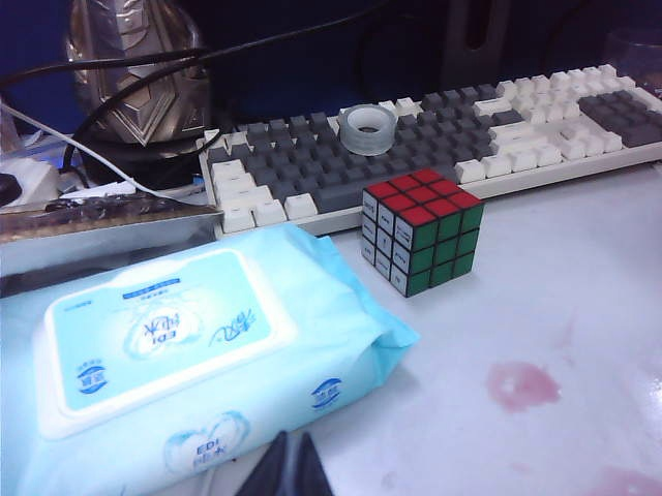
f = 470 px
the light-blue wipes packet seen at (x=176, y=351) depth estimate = 8 inches.
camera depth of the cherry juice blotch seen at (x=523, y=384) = 10 inches.
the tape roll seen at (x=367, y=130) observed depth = 16 inches.
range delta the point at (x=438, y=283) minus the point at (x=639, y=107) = -5 inches.
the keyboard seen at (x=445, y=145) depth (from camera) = 16 inches.
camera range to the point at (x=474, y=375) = 10 inches.
